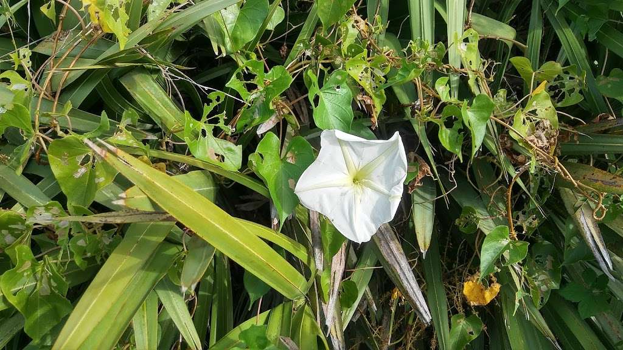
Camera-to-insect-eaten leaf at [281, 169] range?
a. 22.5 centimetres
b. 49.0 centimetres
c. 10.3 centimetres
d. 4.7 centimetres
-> b
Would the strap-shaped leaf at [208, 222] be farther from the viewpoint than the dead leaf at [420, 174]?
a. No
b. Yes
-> a
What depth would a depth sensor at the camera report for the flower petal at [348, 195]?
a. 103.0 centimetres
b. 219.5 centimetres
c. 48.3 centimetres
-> c
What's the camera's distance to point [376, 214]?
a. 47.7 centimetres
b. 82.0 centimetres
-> a
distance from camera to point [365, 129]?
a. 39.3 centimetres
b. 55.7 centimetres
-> b
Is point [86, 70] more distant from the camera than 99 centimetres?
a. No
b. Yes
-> a
